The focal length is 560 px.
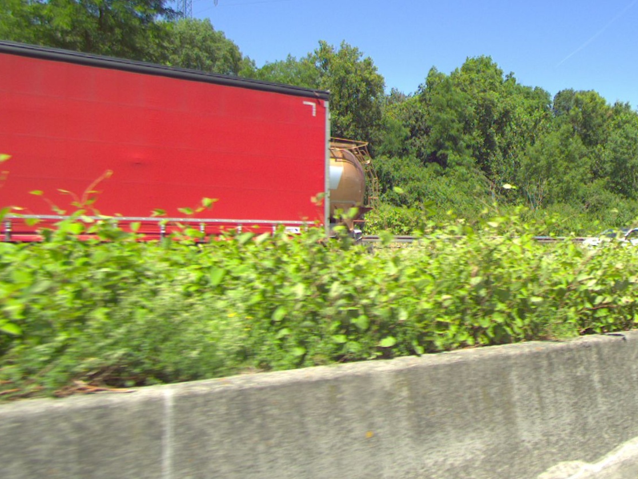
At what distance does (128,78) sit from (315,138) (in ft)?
12.1

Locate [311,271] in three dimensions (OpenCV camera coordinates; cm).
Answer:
(-3, 16, 301)

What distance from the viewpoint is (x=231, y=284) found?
302 centimetres

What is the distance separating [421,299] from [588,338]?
1.11m

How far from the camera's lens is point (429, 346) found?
9.39 feet

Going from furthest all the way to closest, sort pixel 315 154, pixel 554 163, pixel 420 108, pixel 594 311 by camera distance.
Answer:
pixel 420 108 > pixel 554 163 > pixel 315 154 > pixel 594 311

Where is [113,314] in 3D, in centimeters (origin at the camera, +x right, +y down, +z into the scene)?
(-84, 30, 246)

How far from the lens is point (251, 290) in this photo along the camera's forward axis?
9.57ft

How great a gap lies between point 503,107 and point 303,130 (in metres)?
61.2

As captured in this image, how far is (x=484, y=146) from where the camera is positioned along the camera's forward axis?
67398 mm

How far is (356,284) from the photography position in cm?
308

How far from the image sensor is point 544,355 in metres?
3.00

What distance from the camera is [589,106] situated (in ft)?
247

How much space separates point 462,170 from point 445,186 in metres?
19.7

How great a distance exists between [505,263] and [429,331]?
2.90 ft

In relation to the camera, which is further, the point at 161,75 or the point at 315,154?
the point at 315,154

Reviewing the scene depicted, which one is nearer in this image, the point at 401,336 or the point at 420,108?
the point at 401,336

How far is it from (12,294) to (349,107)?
34.0ft

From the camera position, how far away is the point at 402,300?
298 centimetres

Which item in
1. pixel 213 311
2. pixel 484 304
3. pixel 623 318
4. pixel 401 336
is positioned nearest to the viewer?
pixel 213 311

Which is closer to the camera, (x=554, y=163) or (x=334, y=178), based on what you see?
(x=334, y=178)

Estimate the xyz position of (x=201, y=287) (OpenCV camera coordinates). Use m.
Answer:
(-0.56, 0.23, 2.83)

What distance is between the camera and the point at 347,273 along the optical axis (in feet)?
9.43
